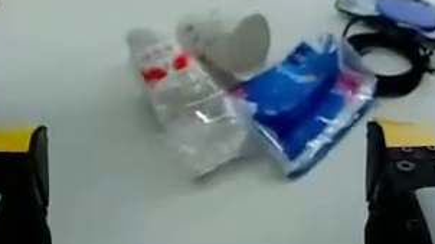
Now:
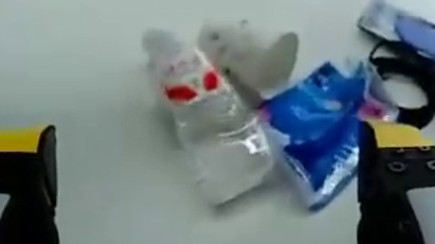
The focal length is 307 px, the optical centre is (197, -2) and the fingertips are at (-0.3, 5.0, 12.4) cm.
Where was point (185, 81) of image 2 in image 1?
[158, 64]
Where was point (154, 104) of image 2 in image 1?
[140, 95]
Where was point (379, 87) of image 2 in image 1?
[356, 59]
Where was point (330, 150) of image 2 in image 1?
[305, 121]
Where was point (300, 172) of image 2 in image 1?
[274, 141]
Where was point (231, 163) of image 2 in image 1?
[207, 138]
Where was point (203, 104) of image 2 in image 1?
[175, 84]
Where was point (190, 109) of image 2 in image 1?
[163, 87]
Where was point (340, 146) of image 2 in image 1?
[316, 118]
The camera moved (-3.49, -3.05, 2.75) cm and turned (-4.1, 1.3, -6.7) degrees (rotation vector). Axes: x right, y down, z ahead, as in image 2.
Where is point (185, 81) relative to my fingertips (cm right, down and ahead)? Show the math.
Match in image 1: (158, 64)
Lens distortion: small
With the camera's turn undone = (158, 64) rotated by (4.1, -1.3, 6.7) degrees = (145, 36)
Shift in y = 36 − 81 = -45 px
Pixels from centre = 36 − (-2) = 38 px
Depth = (focal length × move down − pixels from centre × move ahead) ÷ shift = (307 × (-3.05) − 38 × 2.75) ÷ (-45) = (-936.35 − 104.5) ÷ (-45) = -1040.85 ÷ (-45) = 23.1 cm
Right of the camera ≈ -0.9 cm
Down from the camera ≈ 6.4 cm
From the fingertips = (right, down, depth) − fingertips = (-0.9, 6.4, 23.1) − (-0.3, 5.0, 12.4) = (-0.6, 1.4, 10.7) cm
Is that point where the fingertips would close? no
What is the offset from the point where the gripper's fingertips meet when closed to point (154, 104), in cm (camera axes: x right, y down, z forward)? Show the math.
Match in image 1: (140, 95)
Lens distortion: small
With the camera's turn undone = (140, 95) rotated by (4.1, -1.3, 6.7) degrees = (124, 64)
Shift in y = 64 − 104 = -40 px
Pixels from centre = 64 − (-2) = 66 px
Depth = (focal length × move down − pixels from centre × move ahead) ÷ shift = (307 × (-3.05) − 66 × 2.75) ÷ (-40) = (-936.35 − 181.5) ÷ (-40) = -1117.85 ÷ (-40) = 27.9 cm
Right of the camera ≈ -4.1 cm
Down from the camera ≈ 10.2 cm
From the fingertips = (right, down, depth) − fingertips = (-4.1, 10.2, 27.9) − (-0.3, 5.0, 12.4) = (-3.8, 5.2, 15.5) cm
Is that point where the fingertips would close? no
